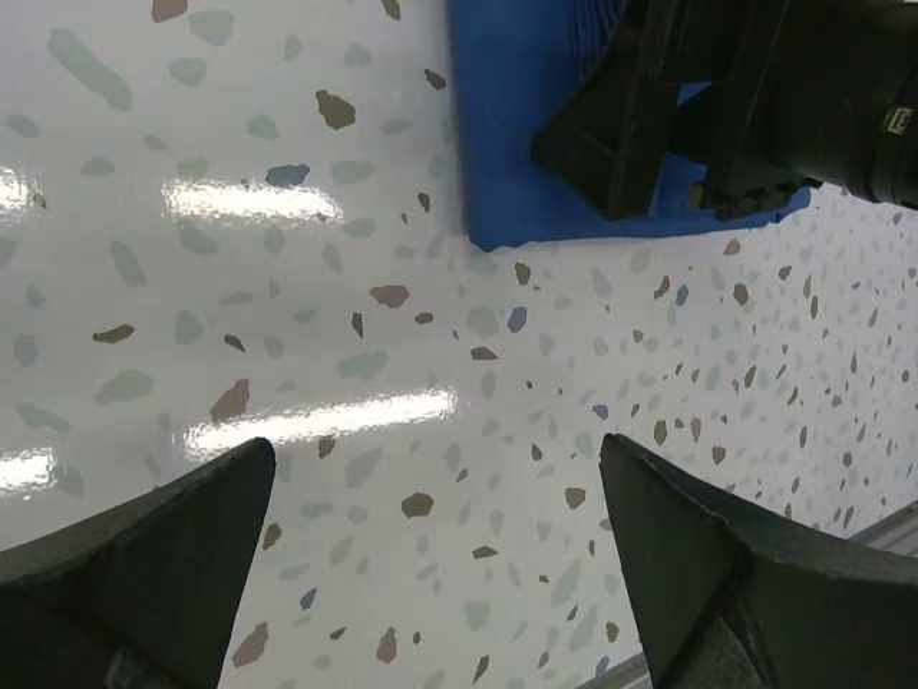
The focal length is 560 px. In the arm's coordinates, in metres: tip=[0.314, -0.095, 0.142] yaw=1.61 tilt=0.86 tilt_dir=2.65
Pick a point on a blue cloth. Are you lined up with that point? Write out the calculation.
Blue cloth: at (514, 72)
Going straight down, the gripper lands at: (303, 368)
Offset right in the picture ≈ 0.097 m
Offset up in the picture ≈ 0.141 m
Picture right, in the arm's axes = (cos(yaw), sin(yaw)) = (cos(1.61), sin(1.61)) = (-0.039, 0.999)
Picture up, in the arm's axes = (-sin(yaw), cos(yaw)) = (-0.999, -0.039)
Move = offset right × picture right + offset up × picture up = 0.097 × (-0.039, 0.999) + 0.141 × (-0.999, -0.039) = (-0.145, 0.091) m
Target = tip + move = (0.314, -0.095) + (-0.145, 0.091) = (0.169, -0.004) m
Length of the move = √((-0.145)² + 0.091²) = 0.171 m
Lined up (within 0.02 m)? 0.171 ≥ 0.02, so no
